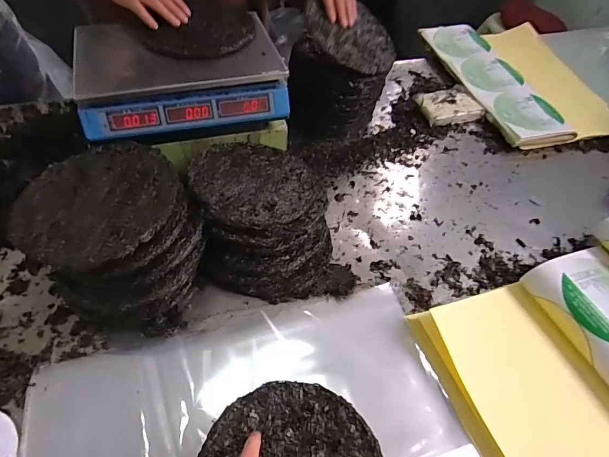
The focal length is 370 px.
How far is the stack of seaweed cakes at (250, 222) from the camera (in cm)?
60.1
